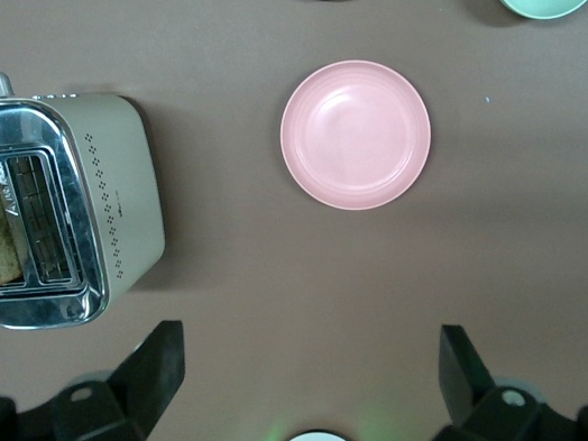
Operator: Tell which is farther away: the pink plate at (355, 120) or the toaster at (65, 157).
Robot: That would be the pink plate.
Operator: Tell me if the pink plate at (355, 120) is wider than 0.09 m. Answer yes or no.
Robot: Yes
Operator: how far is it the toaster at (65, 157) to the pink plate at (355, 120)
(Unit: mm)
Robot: Close to 340 mm.
